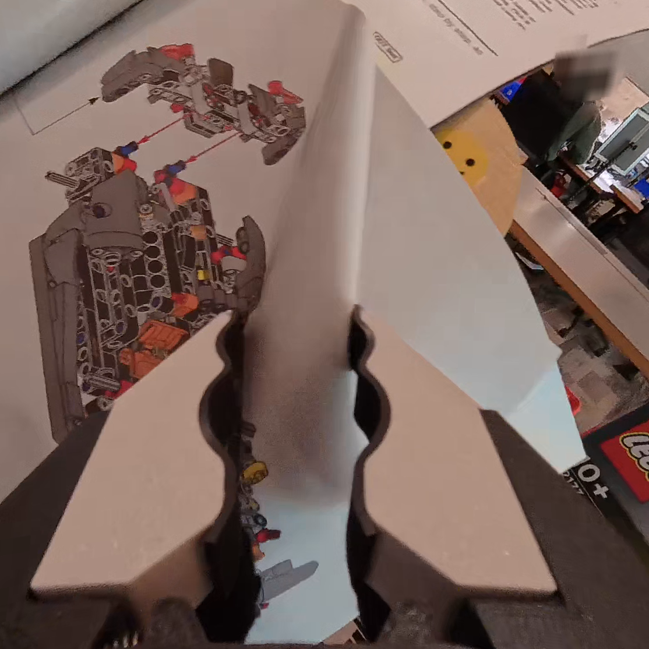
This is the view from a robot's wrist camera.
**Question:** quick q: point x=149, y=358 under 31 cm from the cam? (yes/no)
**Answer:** yes

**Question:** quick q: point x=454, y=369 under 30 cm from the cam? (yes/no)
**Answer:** yes

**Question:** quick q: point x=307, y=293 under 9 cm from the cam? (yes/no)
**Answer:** no

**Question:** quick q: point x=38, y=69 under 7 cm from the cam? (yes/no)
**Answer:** no

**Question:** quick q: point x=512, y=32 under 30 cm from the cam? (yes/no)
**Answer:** yes

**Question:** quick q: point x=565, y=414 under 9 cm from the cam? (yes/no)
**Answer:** no

